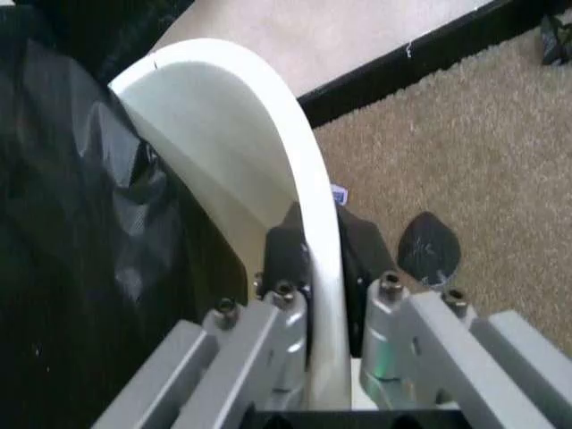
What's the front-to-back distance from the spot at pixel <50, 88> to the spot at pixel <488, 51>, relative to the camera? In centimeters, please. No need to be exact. 20 cm.
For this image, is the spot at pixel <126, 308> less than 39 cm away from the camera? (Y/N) Y
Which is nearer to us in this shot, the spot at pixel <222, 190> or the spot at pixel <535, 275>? The nearer one is the spot at pixel <222, 190>.
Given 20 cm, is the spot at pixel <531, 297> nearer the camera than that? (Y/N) N
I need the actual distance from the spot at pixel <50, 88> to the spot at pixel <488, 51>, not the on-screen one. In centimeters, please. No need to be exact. The distance is about 46 cm.
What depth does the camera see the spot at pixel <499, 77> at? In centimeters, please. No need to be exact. Somewhere near 36 cm.
